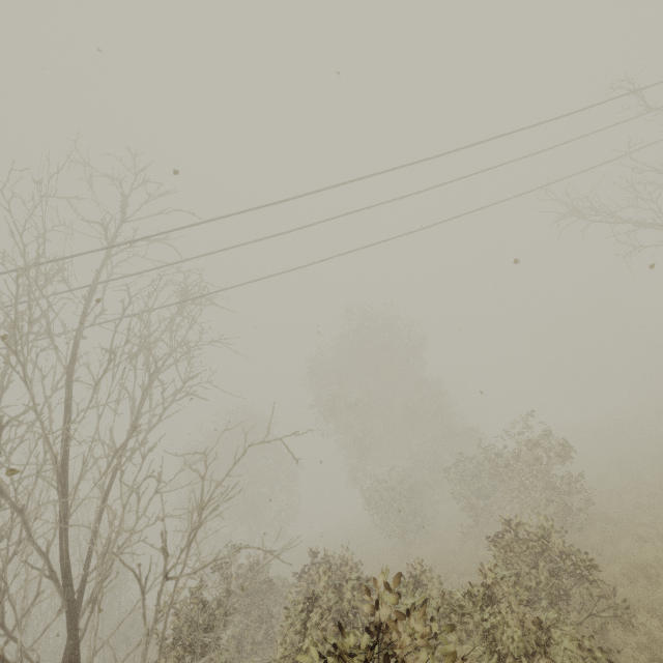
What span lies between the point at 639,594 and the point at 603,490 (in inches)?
338

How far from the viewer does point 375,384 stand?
30.7m

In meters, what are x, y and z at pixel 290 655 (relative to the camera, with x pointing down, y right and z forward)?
(5.75, -0.73, 5.89)

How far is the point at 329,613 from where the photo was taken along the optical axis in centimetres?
621

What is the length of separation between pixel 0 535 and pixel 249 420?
29.4 metres

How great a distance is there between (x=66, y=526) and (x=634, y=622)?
10.3 meters

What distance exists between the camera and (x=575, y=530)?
34.3ft

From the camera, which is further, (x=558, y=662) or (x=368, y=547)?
(x=368, y=547)

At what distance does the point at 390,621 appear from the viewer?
3160 millimetres

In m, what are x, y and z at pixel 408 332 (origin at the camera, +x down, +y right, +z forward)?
(0.05, 7.23, 31.05)

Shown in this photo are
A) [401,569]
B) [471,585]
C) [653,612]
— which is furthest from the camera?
[401,569]

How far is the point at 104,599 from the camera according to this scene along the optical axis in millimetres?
16438

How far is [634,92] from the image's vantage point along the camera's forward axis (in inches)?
404

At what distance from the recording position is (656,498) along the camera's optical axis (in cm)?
1158

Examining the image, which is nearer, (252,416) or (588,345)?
(252,416)

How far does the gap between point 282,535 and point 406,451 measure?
50.5ft

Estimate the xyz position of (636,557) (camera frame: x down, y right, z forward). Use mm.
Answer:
(5852, 7887, 8570)

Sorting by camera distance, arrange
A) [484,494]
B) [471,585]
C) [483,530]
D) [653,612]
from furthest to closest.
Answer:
1. [484,494]
2. [483,530]
3. [653,612]
4. [471,585]

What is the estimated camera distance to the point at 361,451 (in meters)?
25.5

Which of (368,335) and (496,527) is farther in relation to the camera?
(368,335)
